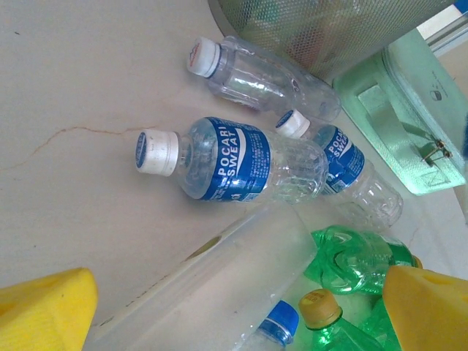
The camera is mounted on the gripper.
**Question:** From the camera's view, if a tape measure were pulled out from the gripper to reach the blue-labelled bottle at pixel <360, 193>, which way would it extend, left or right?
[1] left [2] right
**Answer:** [2] right

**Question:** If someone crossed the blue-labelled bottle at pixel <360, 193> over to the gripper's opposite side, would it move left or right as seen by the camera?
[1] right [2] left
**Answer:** [2] left

